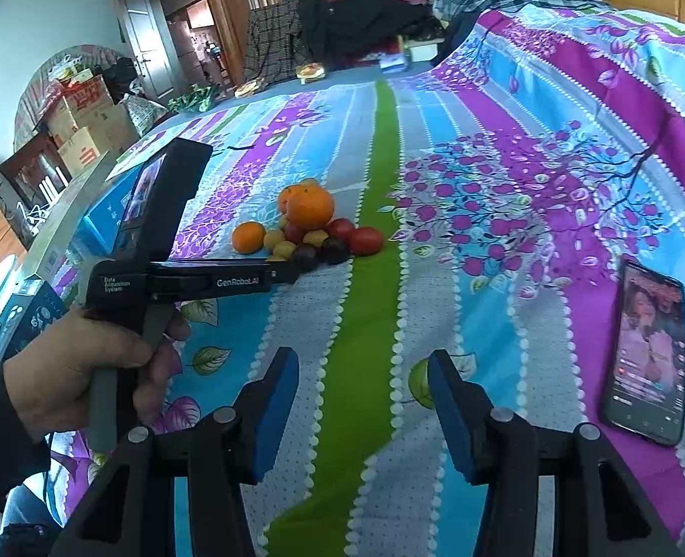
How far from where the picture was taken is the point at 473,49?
0.626m

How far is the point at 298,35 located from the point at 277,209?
1.697 metres

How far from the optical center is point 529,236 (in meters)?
0.230

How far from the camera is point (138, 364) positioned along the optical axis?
14.5cm

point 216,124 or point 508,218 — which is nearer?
point 508,218

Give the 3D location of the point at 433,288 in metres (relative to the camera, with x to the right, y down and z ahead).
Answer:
(0.071, 0.008, 0.235)

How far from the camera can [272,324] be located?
246mm

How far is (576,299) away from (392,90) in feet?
2.265

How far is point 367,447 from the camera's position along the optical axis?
16.4 centimetres

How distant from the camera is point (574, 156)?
0.290 metres

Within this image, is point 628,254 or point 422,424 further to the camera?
point 628,254

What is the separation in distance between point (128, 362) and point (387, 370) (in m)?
0.162

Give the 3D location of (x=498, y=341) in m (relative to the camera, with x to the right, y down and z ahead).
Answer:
(0.104, 0.043, 0.187)

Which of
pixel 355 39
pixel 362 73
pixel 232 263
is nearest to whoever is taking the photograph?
pixel 232 263

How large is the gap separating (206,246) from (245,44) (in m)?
1.966

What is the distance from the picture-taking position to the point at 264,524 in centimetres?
13.8

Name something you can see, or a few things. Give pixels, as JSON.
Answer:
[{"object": "phone", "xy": [649, 352]}]

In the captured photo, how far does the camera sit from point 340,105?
647mm
